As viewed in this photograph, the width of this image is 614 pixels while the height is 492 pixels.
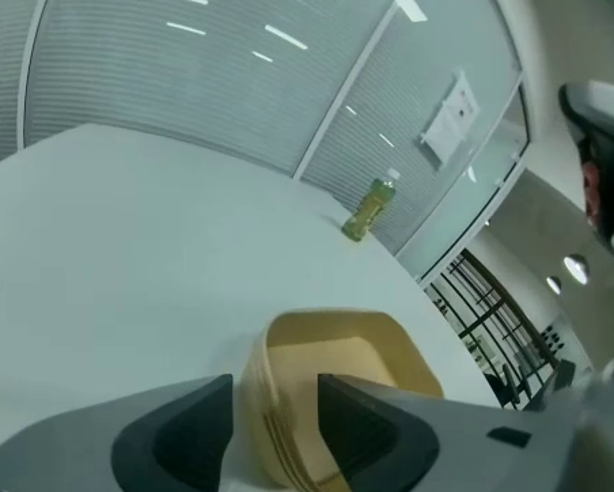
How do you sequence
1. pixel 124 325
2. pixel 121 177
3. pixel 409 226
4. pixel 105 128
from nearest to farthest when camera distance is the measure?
1. pixel 124 325
2. pixel 121 177
3. pixel 105 128
4. pixel 409 226

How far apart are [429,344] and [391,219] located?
42.08 inches

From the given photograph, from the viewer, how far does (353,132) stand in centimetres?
85.9

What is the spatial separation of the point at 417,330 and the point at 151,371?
1.419 ft

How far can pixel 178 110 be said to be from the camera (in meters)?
0.534

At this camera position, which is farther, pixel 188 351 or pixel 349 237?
pixel 349 237

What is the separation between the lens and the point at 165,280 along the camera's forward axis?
165mm

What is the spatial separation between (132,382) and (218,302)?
0.347 feet

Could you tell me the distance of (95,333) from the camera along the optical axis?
91mm

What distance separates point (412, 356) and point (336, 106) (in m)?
0.867

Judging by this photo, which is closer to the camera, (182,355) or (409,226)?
(182,355)

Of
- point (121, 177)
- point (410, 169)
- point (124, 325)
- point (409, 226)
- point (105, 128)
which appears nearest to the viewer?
point (124, 325)

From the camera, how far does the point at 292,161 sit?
2.705ft

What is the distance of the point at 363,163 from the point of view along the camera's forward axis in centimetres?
97.6

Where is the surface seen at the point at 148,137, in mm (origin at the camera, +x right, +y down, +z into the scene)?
(-442, -339, 470)

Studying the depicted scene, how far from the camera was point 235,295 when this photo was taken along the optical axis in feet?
0.661

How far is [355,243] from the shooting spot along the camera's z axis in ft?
1.826

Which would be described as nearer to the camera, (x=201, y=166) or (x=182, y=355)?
(x=182, y=355)

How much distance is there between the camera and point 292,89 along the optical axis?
65.6 cm

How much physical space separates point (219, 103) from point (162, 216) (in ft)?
1.840

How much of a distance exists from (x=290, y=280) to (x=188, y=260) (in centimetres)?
13.5

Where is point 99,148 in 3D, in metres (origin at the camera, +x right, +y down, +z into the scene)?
(-0.427, -0.235, 0.295)

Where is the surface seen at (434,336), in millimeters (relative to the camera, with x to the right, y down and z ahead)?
(279, 182, 390)
